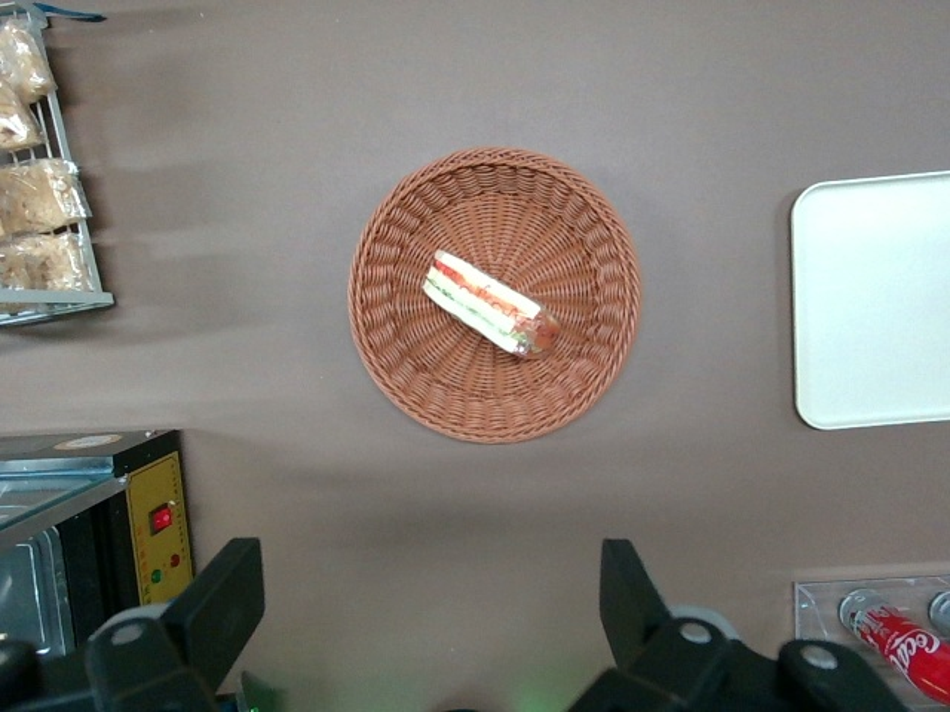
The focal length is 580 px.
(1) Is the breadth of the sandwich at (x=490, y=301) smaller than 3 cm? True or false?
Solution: False
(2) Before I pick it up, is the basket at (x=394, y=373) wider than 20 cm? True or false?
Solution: True
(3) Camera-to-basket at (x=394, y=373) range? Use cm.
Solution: Around 60.5 cm.
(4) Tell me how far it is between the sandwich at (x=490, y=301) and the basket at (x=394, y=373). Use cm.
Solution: Estimated: 14.0 cm.
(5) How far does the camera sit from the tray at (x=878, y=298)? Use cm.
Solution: Maybe 61.8 cm.
